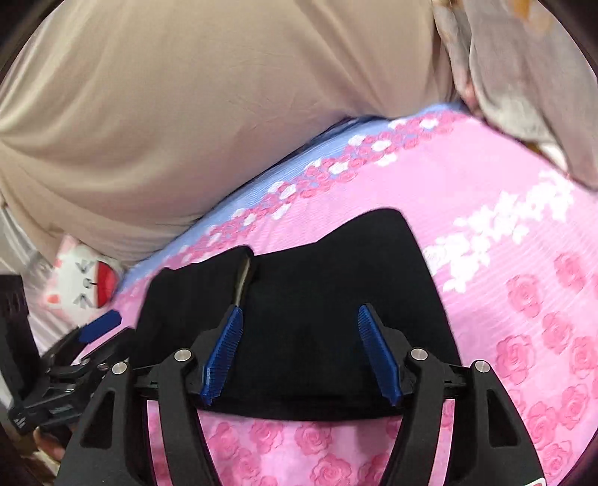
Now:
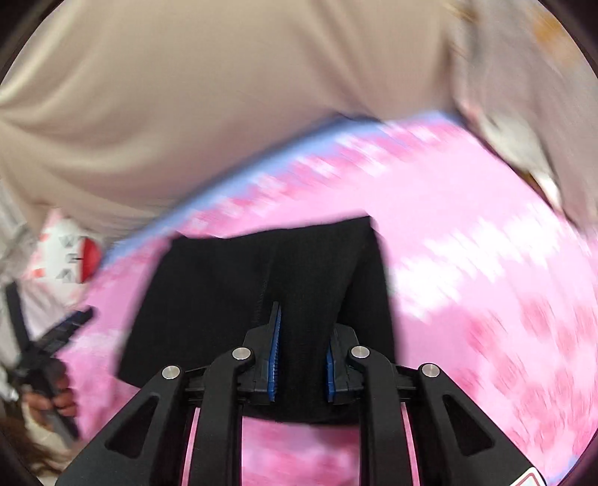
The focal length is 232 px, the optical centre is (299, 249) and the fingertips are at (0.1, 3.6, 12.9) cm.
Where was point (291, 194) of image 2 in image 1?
[307, 196]
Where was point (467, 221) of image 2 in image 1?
[484, 195]
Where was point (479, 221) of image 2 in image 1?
[499, 193]
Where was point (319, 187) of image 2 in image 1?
[334, 185]
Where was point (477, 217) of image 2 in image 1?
[494, 190]
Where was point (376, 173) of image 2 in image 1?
[387, 164]
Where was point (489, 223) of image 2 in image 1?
[508, 194]
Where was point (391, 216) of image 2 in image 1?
[408, 198]
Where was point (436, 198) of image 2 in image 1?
[450, 175]
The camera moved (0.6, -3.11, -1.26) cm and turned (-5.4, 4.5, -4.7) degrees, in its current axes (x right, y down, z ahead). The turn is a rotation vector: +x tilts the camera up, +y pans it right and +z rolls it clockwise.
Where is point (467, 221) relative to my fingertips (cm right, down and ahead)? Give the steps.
In image 1: (484, 195)
Lens distortion: too large to triangulate
Depth: about 20.9 cm
Right of the camera: about 18.9 cm
Down from the camera: about -3.1 cm
From the fingertips = (right, down, depth) - fingertips = (18.9, -3.1, 20.9) - (0.1, 3.6, 12.9) = (18.8, -6.7, 8.0) cm
Between the fingers? no
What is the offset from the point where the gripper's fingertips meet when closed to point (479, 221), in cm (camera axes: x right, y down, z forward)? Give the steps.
In image 1: (499, 193)
Lens distortion: too large to triangulate
Depth: about 20.1 cm
Right of the camera: about 20.2 cm
Down from the camera: about -3.2 cm
From the fingertips = (right, down, depth) - fingertips = (20.2, -3.2, 20.1) - (0.1, 3.6, 12.9) = (20.1, -6.8, 7.2) cm
Between the fingers? no
